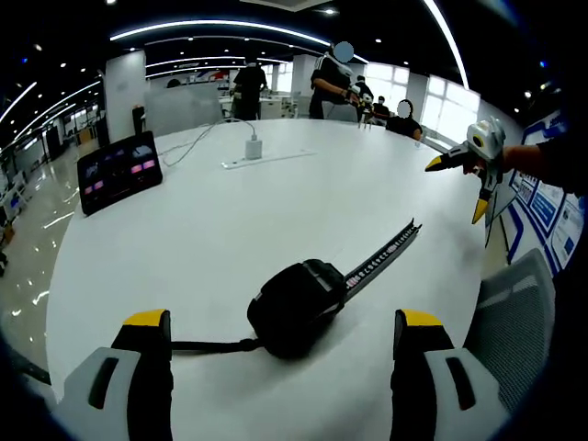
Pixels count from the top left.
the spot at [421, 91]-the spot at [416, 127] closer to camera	The spot at [416, 127]
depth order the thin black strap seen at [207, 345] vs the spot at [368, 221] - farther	The spot at [368, 221]
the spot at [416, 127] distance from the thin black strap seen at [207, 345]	2462 mm
